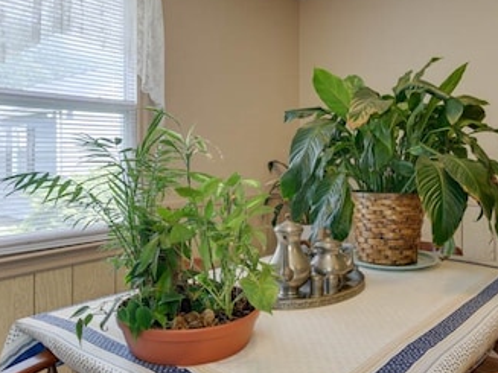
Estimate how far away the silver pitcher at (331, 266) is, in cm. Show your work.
Edges: (329, 237), (329, 295)
Actual span ≈ 17.2 cm
Span in the image = 295 − 237 = 58 px
Focal length ≈ 460 px
Distance from the camera = focal length × actual span ÷ span in the image = 460 × 17.2 ÷ 58 = 136.4 cm
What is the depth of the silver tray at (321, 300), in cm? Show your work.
Edges: (275, 309), (364, 275)
Actual span ≈ 26.3 cm
Span in the image = √((364 − 275)² + (309 − 275)²) = 95 px
Distance from the camera = focal length × actual span ÷ span in the image = 460 × 26.3 ÷ 95 = 127.3 cm
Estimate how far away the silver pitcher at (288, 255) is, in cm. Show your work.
Edges: (283, 221), (299, 297)
Actual span ≈ 22.3 cm
Span in the image = √((299 − 283)² + (297 − 221)²) = 78 px
Distance from the camera = focal length × actual span ÷ span in the image = 460 × 22.3 ÷ 78 = 131.5 cm
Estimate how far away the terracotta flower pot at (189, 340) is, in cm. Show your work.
Edges: (119, 328), (259, 315)
Actual span ≈ 27.5 cm
Span in the image = √((259 − 119)² + (328 − 315)²) = 141 px
Distance from the camera = focal length × actual span ÷ span in the image = 460 × 27.5 ÷ 141 = 89.7 cm
